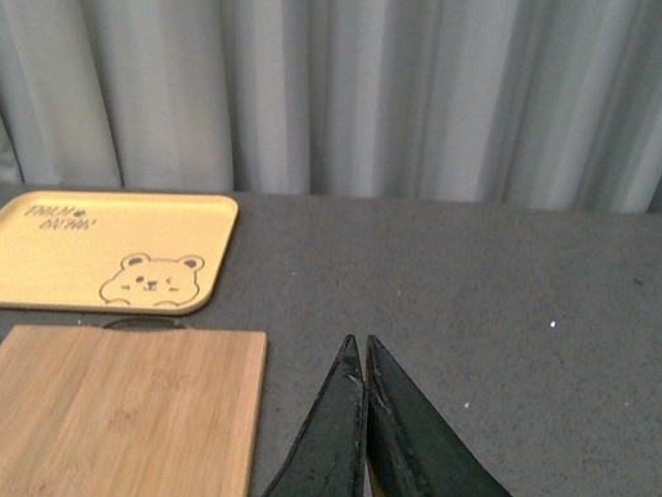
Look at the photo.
Taking pixel <194, 297> as the reference, pixel <557, 235> is farther away by 13.9 centimeters.
Taking pixel <494, 427> as the reference, pixel <653, 256> is farther away by 21.0 centimeters.
Taking pixel <107, 488> as the reference, pixel <32, 348> is farther away by 10.5 centimeters.
Taking depth into account, pixel <376, 348> and pixel <653, 256> are 64.4 centimeters apart.
From where the picture was taken, pixel <376, 348> is about 9.5 centimeters away.
Measured in 3D, the distance from pixel <32, 348> to pixel <557, 235> is 59.8 centimeters.
Measured in 3D, the distance from pixel <494, 427> to pixel <194, 297> is 30.0 centimeters.
